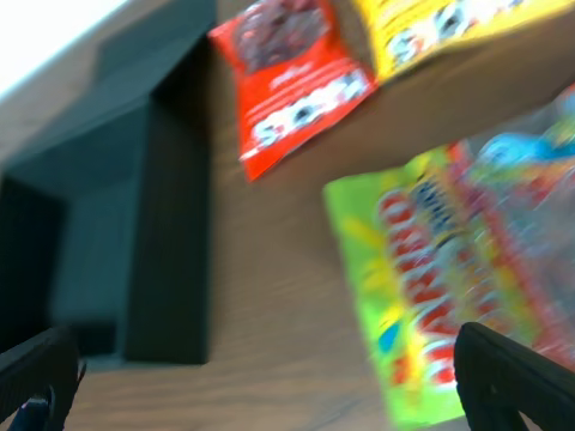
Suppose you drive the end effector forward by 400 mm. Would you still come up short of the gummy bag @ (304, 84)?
no
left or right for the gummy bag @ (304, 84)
right
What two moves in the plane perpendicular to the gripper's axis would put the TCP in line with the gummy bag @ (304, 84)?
right by 30 mm, up by 40 mm
